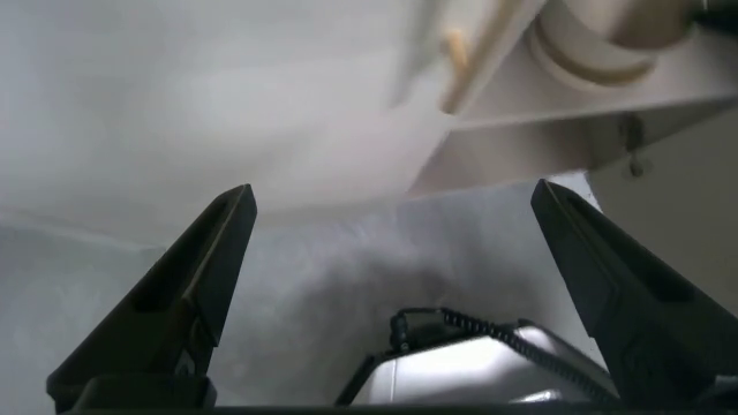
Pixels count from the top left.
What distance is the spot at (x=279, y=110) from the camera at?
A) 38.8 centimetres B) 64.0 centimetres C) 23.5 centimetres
C
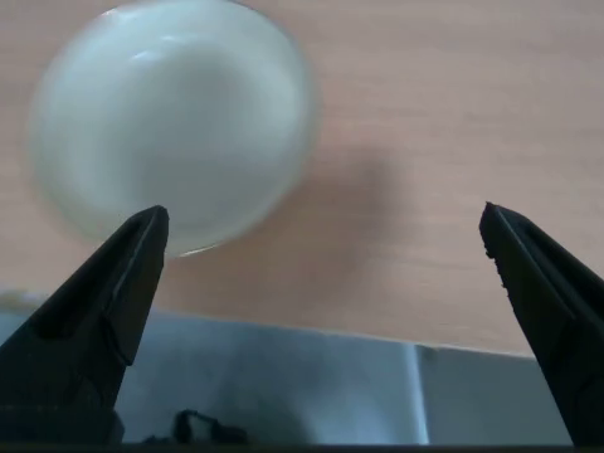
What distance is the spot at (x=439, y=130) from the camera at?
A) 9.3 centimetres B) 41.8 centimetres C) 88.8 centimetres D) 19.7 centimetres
D
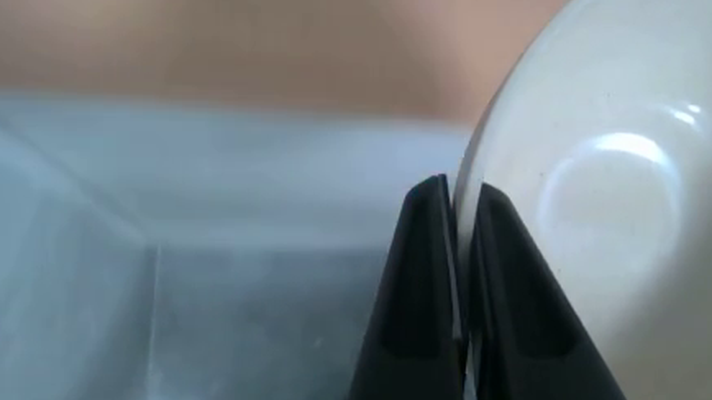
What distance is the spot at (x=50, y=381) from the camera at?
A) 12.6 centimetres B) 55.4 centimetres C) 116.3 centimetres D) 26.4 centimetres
B
